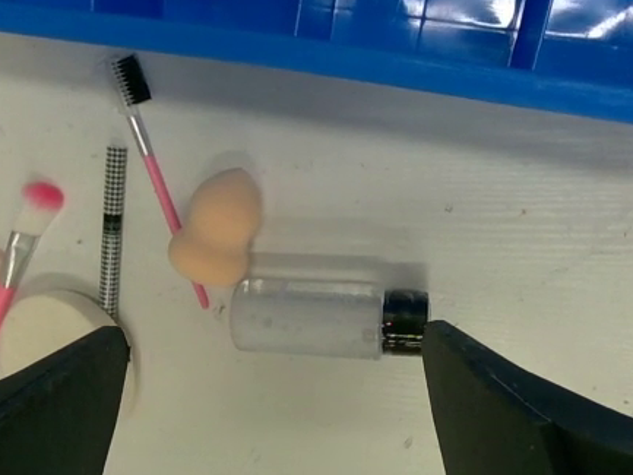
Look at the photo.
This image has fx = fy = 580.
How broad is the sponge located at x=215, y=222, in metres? 0.032 metres
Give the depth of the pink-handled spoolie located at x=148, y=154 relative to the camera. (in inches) 11.5 inches
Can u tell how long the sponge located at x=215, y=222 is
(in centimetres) 5.8 centimetres
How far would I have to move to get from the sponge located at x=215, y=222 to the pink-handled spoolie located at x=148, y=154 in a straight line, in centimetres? 6.1 centimetres
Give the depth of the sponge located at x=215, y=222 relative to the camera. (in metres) 0.262 metres
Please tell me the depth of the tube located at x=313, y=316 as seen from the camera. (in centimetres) 26.0 centimetres
